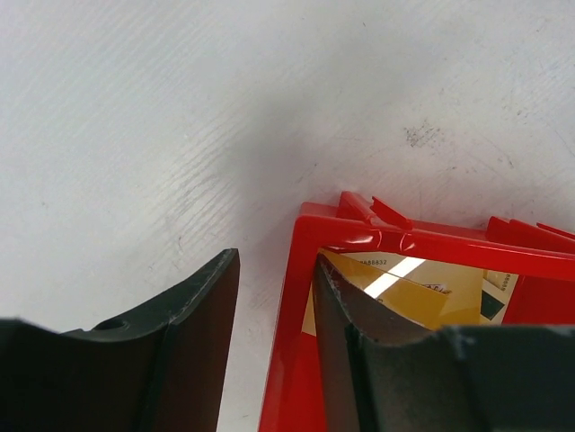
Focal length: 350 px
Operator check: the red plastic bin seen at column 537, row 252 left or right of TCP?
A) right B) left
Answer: A)
